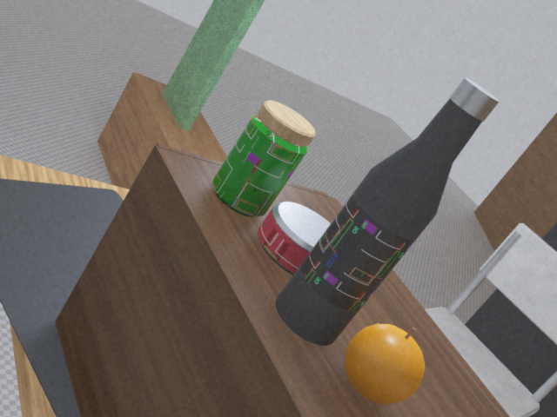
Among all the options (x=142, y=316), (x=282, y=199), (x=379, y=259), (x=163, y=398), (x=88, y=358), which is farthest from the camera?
(x=282, y=199)

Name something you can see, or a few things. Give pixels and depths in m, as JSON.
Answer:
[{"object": "bottle", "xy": [379, 221], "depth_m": 0.481}]

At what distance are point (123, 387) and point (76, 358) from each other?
10.9 cm

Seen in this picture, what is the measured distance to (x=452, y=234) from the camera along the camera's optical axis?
15.555 ft

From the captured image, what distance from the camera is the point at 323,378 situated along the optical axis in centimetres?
49.5

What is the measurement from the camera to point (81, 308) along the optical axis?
2.361ft

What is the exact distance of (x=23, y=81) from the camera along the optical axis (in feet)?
9.736

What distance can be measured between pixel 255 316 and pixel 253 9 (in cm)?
199.2

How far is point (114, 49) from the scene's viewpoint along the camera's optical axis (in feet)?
13.056

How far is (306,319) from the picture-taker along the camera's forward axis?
1.702 feet

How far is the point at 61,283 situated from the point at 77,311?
11.0 cm

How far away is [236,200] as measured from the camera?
632 mm

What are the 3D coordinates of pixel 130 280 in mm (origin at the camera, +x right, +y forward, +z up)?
(-146, 651, -71)

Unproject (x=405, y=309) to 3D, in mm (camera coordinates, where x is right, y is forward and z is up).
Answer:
(130, 678, -104)

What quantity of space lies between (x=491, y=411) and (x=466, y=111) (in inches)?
11.70

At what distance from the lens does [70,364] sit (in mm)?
714

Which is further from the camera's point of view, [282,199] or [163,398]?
[282,199]

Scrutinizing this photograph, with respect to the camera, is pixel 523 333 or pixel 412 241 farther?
pixel 523 333
